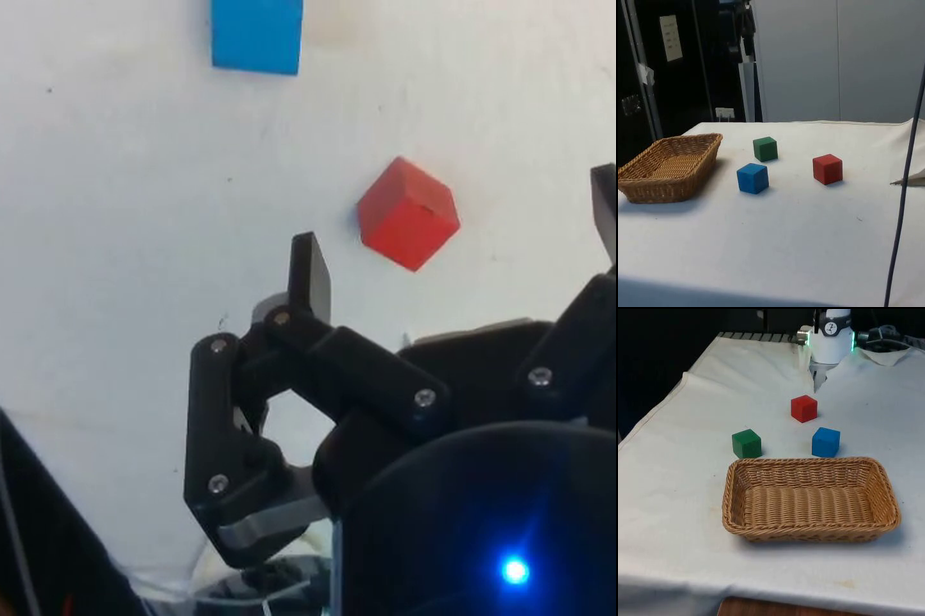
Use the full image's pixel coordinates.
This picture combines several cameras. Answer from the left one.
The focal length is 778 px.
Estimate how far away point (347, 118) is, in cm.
52.8
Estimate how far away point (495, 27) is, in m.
0.491
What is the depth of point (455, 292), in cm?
64.2
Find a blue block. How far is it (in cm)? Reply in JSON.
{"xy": [258, 31], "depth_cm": 43.5}
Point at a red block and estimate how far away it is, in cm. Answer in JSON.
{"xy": [410, 231], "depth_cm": 53.6}
